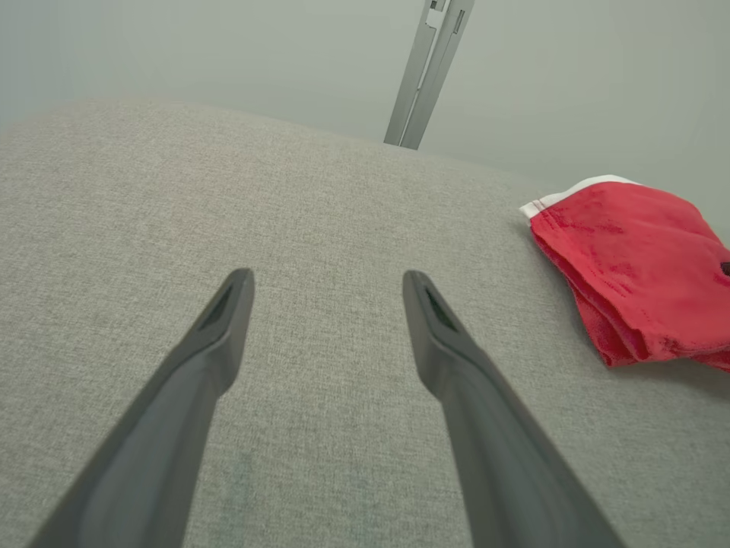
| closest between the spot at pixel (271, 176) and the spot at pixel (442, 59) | spot at pixel (271, 176) |
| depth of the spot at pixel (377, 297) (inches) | 9.1 |
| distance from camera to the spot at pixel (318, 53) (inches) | 25.1 |
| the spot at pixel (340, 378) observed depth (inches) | 7.3 |
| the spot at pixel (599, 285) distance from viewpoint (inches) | 10.1 |
